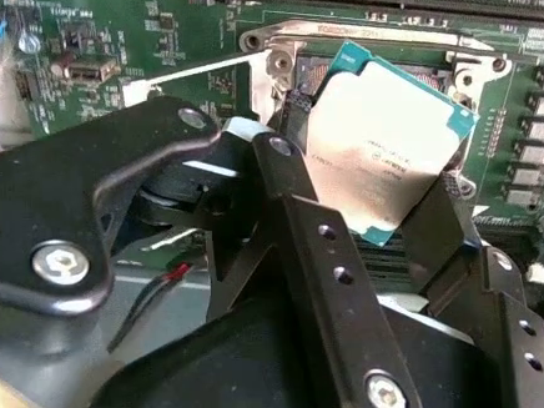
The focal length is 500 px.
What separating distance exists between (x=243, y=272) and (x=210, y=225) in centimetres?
1.8

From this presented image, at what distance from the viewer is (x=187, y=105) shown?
11.2 centimetres

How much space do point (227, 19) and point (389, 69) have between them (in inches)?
3.05

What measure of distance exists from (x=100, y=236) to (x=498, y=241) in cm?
19.7

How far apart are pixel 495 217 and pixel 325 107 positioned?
0.121 meters

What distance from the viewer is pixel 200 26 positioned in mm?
188

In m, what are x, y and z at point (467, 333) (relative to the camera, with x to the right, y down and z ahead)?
(0.041, 0.028, 0.101)

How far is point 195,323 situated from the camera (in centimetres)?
23.2

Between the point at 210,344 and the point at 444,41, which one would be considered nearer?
the point at 210,344

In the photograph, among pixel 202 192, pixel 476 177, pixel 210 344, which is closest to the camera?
pixel 210 344

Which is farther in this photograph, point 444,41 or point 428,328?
point 444,41

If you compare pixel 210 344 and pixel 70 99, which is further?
pixel 70 99

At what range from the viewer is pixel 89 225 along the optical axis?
0.237 ft

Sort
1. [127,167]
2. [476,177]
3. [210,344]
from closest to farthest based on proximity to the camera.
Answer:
1. [210,344]
2. [127,167]
3. [476,177]

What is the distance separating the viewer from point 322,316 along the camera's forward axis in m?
0.070

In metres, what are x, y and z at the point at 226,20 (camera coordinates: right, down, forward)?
(-0.017, -0.068, 0.185)

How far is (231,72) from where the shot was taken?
196mm

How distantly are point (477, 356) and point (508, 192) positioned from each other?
13.3cm

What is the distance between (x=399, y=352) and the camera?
0.070 m

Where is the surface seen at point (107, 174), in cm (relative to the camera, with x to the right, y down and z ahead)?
(-2.6, -0.5, 8.3)

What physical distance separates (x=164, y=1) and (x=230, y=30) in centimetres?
2.6

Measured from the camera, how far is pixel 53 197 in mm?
73

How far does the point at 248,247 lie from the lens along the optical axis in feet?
0.330
